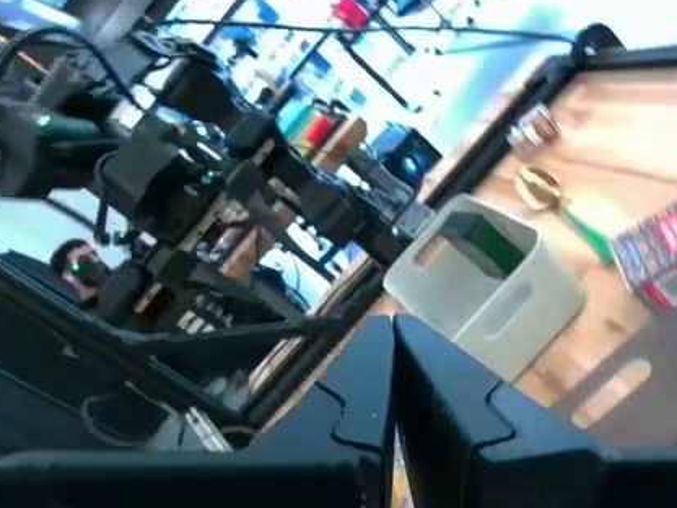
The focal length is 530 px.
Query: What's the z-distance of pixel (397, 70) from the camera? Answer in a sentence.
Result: In this image, the depth of pixel (397, 70) is roughly 4.51 m.
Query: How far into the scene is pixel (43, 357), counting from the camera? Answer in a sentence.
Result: Seen from the camera, pixel (43, 357) lies at a depth of 3.46 m.
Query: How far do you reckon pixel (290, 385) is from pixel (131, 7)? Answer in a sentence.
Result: As the crow flies, pixel (290, 385) to pixel (131, 7) is 4.09 m.
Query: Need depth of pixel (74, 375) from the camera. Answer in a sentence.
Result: As far as I can tell, pixel (74, 375) is 3.53 m from the camera.
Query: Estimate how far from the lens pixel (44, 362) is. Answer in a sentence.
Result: The range from the camera to pixel (44, 362) is 3.45 m.
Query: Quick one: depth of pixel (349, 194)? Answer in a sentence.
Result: Along the camera's viewing axis, pixel (349, 194) is 0.73 m out.
